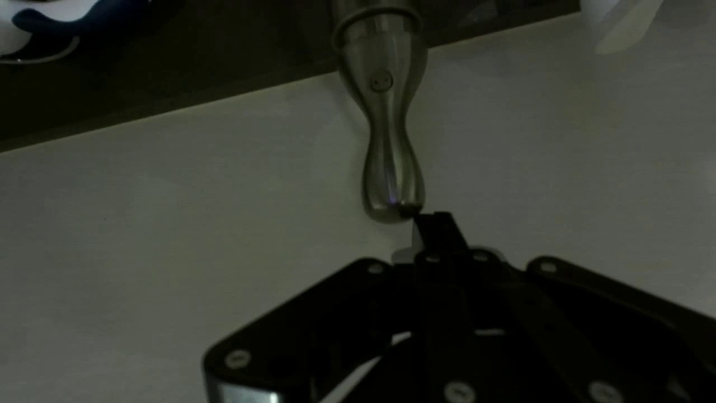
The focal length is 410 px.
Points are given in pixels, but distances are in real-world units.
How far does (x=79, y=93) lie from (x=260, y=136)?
175mm

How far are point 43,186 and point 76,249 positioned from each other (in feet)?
0.24

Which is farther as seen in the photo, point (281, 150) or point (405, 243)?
point (281, 150)

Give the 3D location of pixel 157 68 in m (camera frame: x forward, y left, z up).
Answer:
(0.356, 0.176, 0.116)

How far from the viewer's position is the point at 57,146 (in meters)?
0.39

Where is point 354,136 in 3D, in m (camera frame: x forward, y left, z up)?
(0.330, 0.005, 0.053)

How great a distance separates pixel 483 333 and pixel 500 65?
0.873 ft

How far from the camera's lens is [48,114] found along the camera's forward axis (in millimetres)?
377

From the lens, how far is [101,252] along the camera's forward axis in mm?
362

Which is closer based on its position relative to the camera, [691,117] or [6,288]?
[691,117]

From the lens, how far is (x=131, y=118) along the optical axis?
14.61 inches

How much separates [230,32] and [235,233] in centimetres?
16.8

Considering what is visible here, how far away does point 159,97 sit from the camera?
0.36 metres

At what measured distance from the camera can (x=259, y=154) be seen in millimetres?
344

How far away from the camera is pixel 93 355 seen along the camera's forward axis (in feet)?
1.15

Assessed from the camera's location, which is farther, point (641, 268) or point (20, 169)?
point (20, 169)

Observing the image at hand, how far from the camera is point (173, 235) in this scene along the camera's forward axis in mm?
350
